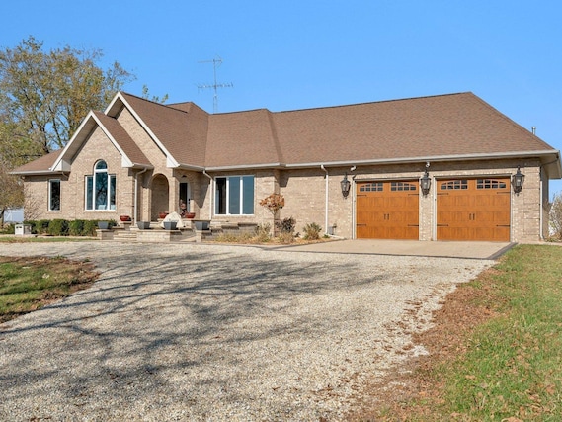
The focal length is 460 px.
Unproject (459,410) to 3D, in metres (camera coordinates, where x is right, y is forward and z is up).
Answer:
(1.42, 3.71, -1.59)

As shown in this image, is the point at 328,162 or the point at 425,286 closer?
the point at 425,286

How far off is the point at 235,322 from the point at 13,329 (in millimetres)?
3060

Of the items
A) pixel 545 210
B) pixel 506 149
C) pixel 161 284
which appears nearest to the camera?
pixel 161 284

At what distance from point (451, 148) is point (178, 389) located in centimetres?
1803

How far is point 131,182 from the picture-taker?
2222cm

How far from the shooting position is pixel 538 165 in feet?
60.6

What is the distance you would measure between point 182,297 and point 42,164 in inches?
887

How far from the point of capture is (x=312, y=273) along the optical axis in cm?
1038

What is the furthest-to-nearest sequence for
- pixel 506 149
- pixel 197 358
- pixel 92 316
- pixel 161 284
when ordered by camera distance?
1. pixel 506 149
2. pixel 161 284
3. pixel 92 316
4. pixel 197 358

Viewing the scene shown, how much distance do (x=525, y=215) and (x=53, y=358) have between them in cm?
1846

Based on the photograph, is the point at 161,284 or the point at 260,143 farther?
the point at 260,143

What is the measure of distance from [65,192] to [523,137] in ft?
72.2

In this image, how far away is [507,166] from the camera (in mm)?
18926

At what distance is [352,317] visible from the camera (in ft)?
22.0

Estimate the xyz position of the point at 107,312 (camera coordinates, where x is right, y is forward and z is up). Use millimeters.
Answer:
(-2659, 6982, -1556)

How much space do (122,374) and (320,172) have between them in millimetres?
18315

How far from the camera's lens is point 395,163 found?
20566 millimetres

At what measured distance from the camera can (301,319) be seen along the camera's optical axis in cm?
660

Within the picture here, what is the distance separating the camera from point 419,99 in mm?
23494

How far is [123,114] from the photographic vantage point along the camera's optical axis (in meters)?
23.9

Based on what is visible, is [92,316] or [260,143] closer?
[92,316]

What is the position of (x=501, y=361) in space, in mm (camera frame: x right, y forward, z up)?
(2230, 4734, -1522)
